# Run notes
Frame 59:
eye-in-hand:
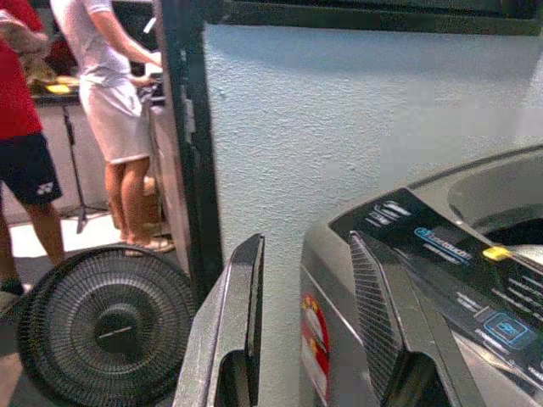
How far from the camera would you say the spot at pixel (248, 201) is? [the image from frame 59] It's about 46.6cm away.
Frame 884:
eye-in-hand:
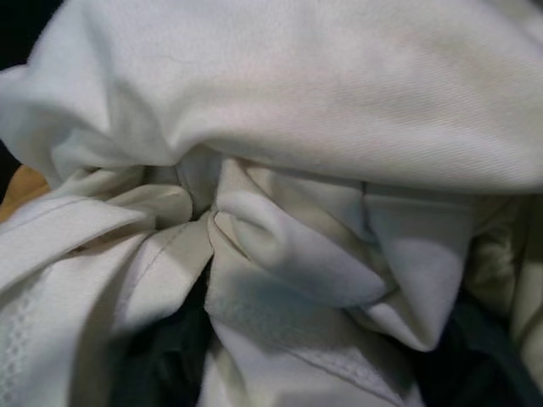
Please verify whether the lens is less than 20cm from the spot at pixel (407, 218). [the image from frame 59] No
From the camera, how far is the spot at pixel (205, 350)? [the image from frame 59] I'd say 6.8cm.
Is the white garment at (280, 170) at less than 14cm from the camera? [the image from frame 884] Yes
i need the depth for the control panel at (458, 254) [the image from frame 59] 24.7cm or so.
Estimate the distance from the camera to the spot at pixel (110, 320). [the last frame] Around 6.4cm.
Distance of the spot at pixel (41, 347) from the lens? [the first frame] 65.2cm.
